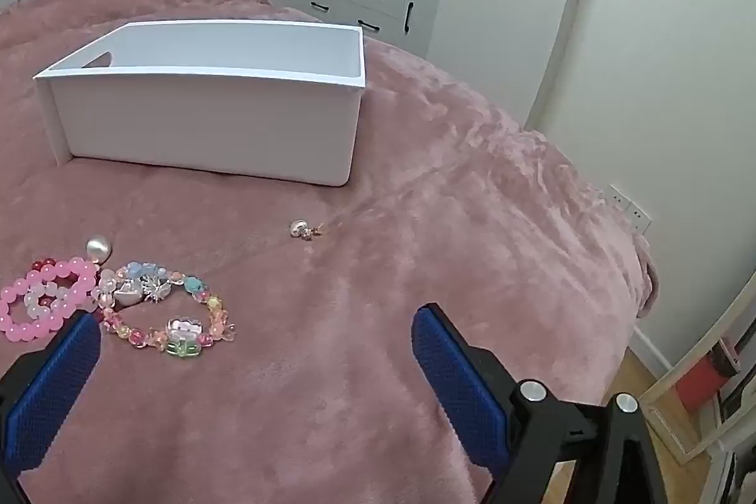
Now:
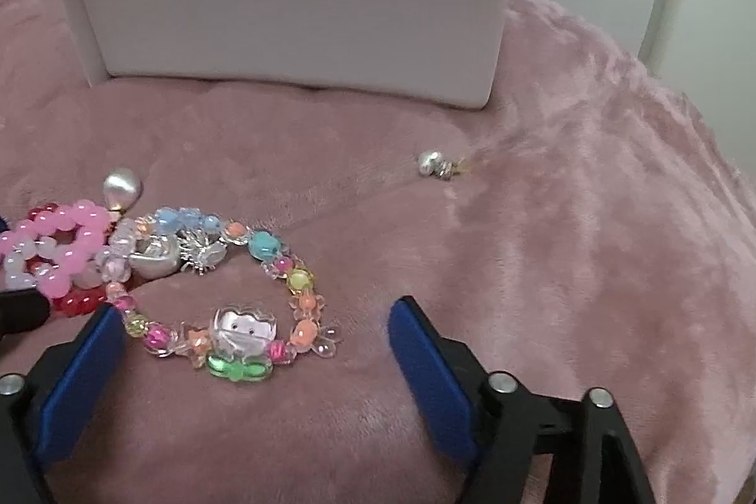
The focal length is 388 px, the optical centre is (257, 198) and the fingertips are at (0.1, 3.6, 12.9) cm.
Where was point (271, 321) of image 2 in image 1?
[199, 324]
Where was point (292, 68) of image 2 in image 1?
[208, 161]
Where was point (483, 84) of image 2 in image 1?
[341, 170]
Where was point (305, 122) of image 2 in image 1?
[216, 204]
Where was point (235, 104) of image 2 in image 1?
[169, 190]
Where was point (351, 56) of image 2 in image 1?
[249, 155]
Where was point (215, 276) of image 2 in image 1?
[165, 303]
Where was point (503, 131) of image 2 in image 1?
[357, 202]
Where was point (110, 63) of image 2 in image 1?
[74, 148]
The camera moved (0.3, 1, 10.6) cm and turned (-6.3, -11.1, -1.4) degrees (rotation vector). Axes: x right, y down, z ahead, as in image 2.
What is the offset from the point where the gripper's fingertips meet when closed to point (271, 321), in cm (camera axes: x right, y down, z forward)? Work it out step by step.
Match in image 1: (199, 324)
Lens distortion: too large to triangulate
Depth ≈ 11.8 cm
Right of the camera ≈ 0.4 cm
Down from the camera ≈ 3.9 cm
Offset = (right, down, depth) - fingertips = (0.4, 3.9, 11.8) - (0.1, 3.6, 12.9) = (0.3, 0.3, -1.1) cm
Between the fingers? yes
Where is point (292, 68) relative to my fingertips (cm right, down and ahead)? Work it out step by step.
Match in image 1: (208, 161)
Lens distortion: too large to triangulate
Depth ≈ 22.4 cm
Right of the camera ≈ 2.1 cm
Down from the camera ≈ -7.9 cm
Offset = (right, down, depth) - fingertips = (2.1, -7.9, 22.4) - (0.1, 3.6, 12.9) = (2.0, -11.5, 9.5) cm
Between the fingers? no
